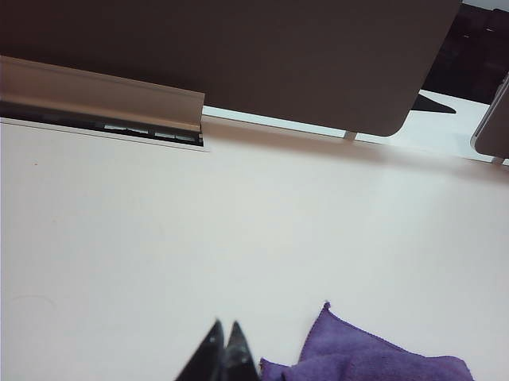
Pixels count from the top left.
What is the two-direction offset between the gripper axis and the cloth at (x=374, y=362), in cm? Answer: Go 9 centimeters right and 16 centimeters down.
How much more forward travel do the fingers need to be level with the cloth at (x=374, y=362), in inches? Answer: Roughly 4 inches.
